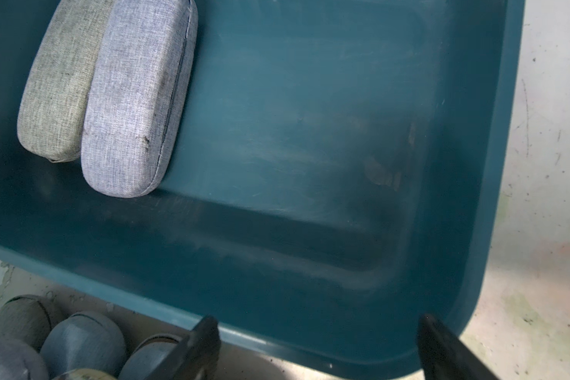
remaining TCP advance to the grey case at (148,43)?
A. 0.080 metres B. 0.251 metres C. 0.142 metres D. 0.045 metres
C
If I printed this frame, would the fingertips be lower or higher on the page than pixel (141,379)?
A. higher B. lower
A
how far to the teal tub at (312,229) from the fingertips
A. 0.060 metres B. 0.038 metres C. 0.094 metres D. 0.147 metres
C
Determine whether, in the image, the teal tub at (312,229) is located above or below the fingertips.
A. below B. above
B
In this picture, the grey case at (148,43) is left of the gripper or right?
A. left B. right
A
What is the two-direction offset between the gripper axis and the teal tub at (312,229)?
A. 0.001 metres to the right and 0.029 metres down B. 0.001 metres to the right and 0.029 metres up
A
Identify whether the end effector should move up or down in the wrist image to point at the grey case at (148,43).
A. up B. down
A
